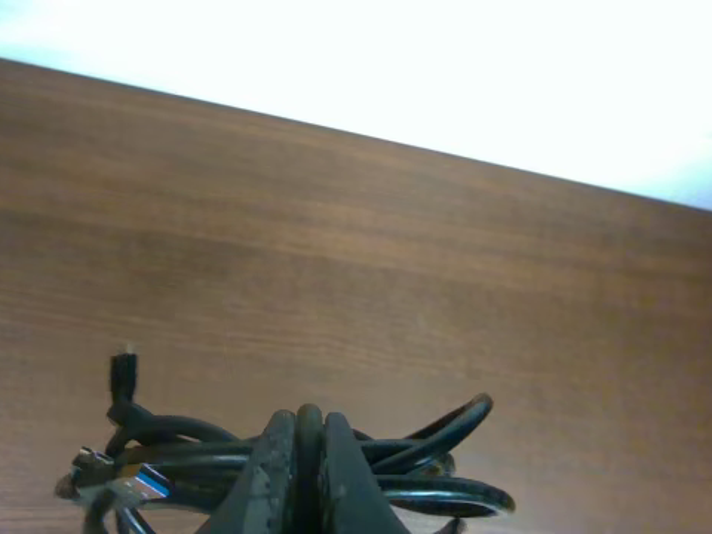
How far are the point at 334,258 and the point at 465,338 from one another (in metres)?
0.160

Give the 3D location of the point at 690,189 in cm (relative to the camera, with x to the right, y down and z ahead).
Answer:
(40.8, -9.5, 61.9)

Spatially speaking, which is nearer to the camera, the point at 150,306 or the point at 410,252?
the point at 150,306

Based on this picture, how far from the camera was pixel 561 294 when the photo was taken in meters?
0.564

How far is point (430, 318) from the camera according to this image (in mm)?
506

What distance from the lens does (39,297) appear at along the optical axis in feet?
1.298

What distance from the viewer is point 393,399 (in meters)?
0.472

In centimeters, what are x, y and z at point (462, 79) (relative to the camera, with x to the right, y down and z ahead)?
(9.4, -16.9, 44.1)

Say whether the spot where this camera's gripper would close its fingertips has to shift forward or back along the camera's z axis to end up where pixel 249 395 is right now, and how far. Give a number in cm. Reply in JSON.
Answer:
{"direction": "forward", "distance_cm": 33.6}

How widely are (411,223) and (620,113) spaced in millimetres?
223

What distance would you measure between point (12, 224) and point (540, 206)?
1.821 ft

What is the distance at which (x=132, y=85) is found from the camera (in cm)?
46.9

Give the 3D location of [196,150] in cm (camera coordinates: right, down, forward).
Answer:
(-16.1, -11.7, 47.3)

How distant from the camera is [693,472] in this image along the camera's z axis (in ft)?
1.829

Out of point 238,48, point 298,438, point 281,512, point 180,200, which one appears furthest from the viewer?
point 180,200

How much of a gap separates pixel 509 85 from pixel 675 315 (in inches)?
14.54

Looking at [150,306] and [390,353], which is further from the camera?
[390,353]

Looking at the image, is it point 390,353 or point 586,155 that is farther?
point 586,155

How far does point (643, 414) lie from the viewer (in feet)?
1.826

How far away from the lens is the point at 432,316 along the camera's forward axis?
50.7 cm

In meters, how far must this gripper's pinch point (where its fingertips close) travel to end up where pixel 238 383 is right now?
0.357

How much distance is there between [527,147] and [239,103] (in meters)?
0.317

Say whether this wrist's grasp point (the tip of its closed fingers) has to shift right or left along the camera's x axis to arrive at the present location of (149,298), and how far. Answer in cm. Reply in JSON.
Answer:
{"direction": "left", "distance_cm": 18.0}

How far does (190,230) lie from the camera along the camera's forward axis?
17.78 inches

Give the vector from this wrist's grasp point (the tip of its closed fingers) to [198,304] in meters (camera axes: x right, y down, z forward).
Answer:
(-0.138, 0.001, 0.342)

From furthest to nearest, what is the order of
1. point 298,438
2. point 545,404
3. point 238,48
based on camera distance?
point 545,404 → point 238,48 → point 298,438

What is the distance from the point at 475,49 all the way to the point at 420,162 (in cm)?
16.1
